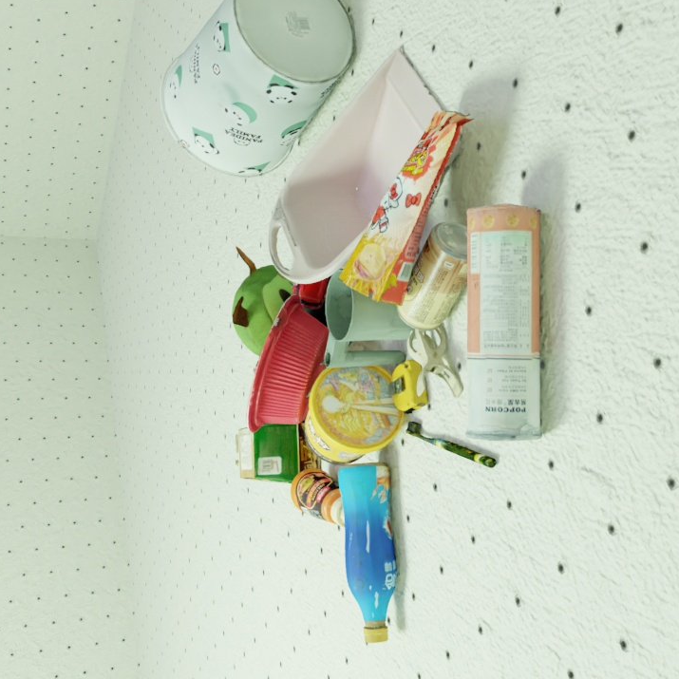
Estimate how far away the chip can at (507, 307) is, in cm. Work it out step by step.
Opposite edges: (504, 204), (503, 440)
Physical span across the view ≈ 22.1 cm
Span in the image = √((504 − 503)² + (440 − 204)²) = 236 px
Focal length ≈ 870 px
Distance from the camera = focal length × physical span ÷ span in the image = 870 × 22.1 ÷ 236 = 81.5 cm
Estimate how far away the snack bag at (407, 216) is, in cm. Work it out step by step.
Opposite edges: (440, 111), (371, 299)
Physical span across the view ≈ 21.0 cm
Span in the image = √((440 − 371)² + (299 − 111)²) = 200 px
Distance from the camera = focal length × physical span ÷ span in the image = 870 × 21.0 ÷ 200 = 91.3 cm
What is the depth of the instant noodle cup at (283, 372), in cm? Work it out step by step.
Opposite edges: (300, 298), (253, 431)
Physical span across the view ≈ 18.8 cm
Span in the image = √((300 − 253)² + (431 − 298)²) = 141 px
Distance from the camera = focal length × physical span ÷ span in the image = 870 × 18.8 ÷ 141 = 116.0 cm
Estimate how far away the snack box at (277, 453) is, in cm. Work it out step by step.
Opposite edges: (237, 460), (317, 461)
Physical span across the view ≈ 12.5 cm
Span in the image = √((317 − 237)² + (461 − 460)²) = 80 px
Distance from the camera = focal length × physical span ÷ span in the image = 870 × 12.5 ÷ 80 = 135.9 cm
